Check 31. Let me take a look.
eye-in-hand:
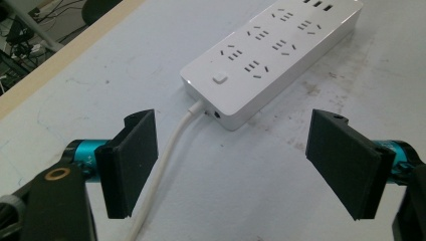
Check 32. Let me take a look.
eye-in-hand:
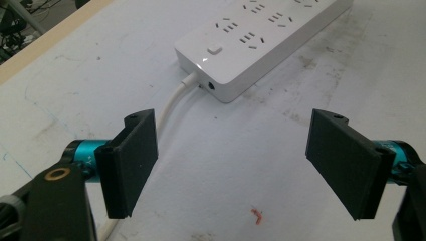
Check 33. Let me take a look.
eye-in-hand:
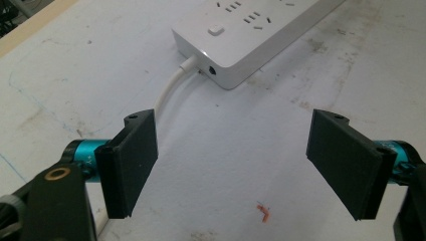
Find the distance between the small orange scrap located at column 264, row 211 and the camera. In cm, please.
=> 14.8 centimeters.
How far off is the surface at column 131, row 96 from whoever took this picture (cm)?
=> 21.5 centimeters.
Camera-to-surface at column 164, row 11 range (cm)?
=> 27.4 centimeters.
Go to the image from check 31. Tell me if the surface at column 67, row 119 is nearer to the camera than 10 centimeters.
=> No.
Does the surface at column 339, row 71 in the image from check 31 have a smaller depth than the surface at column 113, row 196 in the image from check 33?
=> No.
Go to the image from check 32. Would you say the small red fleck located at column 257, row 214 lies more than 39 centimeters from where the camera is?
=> No.
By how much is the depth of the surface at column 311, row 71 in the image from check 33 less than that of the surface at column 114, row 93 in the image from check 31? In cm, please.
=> 8.7 centimeters.
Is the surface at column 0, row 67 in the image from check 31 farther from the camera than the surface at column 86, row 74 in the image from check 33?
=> Yes.
